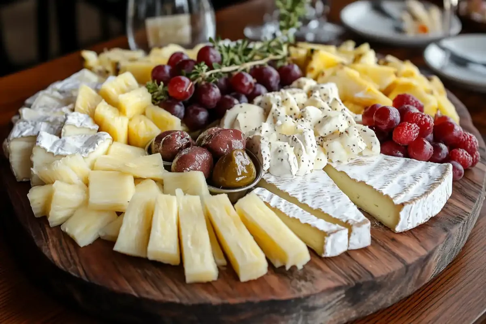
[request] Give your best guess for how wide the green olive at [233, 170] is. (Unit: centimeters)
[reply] About 2.4 cm
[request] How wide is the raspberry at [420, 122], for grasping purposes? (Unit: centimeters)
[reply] About 1.7 cm
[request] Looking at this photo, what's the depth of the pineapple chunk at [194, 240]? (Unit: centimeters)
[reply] About 45.9 cm
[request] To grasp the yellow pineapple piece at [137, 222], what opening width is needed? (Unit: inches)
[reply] About 0.7 in
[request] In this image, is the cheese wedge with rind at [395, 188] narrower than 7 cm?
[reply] Yes
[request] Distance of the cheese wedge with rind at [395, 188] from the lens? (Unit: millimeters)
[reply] About 508 mm
